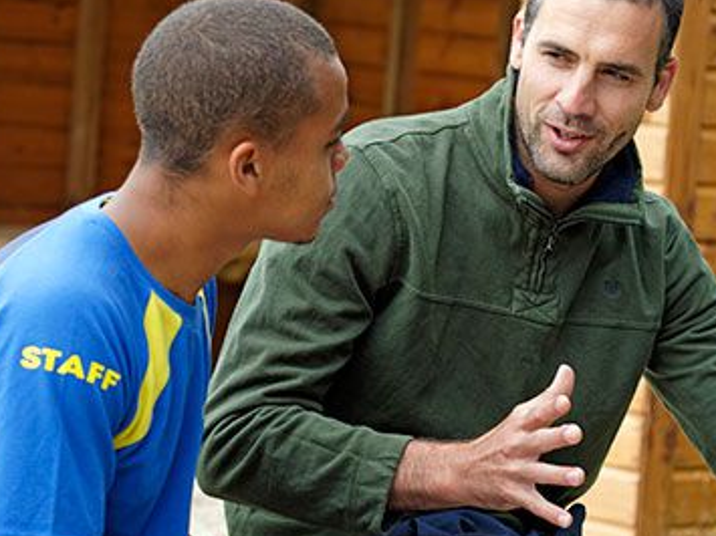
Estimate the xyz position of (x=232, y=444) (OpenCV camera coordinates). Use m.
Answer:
(-0.17, 0.25, 3.20)

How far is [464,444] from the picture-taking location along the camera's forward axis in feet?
9.86

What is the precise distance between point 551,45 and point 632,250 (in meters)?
0.35

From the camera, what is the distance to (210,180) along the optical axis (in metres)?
2.61

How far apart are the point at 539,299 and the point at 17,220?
21.9ft

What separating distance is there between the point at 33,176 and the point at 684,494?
446 centimetres

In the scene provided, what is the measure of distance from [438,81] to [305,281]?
23.0 feet

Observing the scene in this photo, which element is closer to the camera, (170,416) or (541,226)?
(170,416)

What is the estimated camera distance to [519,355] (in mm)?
3426

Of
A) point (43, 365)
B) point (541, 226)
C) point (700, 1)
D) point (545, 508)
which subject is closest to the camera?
point (43, 365)

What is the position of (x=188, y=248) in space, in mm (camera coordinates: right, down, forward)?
(-194, -22, 2632)

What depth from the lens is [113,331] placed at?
8.19 ft

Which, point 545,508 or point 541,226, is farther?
point 541,226

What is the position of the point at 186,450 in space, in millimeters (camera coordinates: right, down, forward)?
(-203, 217, 2719)

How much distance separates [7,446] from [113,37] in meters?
7.83

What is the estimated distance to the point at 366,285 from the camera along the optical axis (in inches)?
131

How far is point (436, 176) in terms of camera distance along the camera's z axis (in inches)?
135

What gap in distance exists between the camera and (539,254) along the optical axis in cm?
345

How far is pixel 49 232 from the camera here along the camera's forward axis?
2.57m

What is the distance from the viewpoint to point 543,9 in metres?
3.51

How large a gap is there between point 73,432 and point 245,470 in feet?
2.53

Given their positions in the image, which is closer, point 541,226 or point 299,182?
point 299,182

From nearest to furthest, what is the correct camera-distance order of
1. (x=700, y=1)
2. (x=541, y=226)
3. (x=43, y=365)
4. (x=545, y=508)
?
(x=43, y=365) → (x=545, y=508) → (x=541, y=226) → (x=700, y=1)
